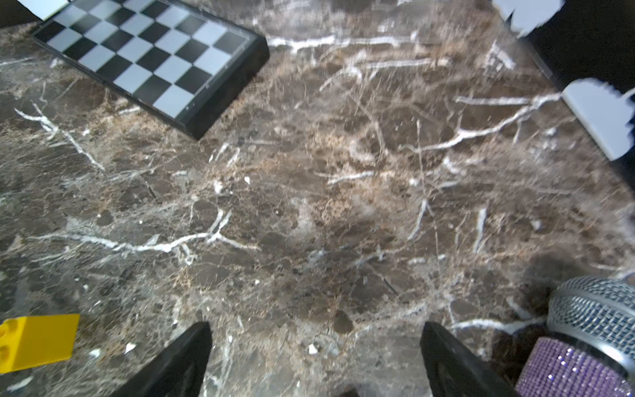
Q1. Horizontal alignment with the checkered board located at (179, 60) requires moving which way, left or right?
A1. Left.

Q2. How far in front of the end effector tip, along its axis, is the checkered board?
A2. Approximately 236 millimeters.

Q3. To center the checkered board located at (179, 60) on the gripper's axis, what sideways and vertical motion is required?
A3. Left 158 millimeters, up 111 millimeters.

